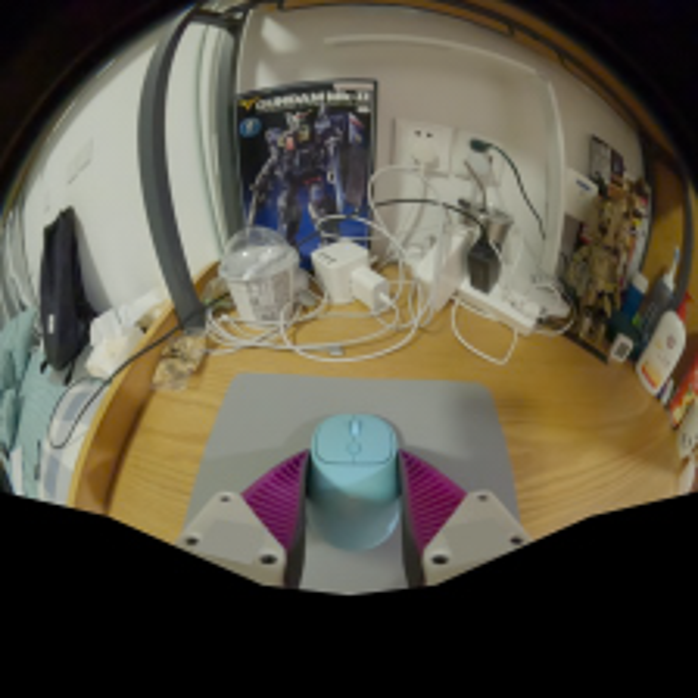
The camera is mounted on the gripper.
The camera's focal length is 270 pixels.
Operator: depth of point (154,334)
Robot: 0.263 m.
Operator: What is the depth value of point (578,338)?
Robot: 0.315 m.
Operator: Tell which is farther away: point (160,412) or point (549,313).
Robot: Point (549,313).
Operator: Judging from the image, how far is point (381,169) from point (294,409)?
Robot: 0.365 m.
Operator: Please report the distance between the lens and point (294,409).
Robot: 0.241 m.
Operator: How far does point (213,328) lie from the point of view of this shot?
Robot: 0.311 m.
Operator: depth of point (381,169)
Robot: 0.355 m.
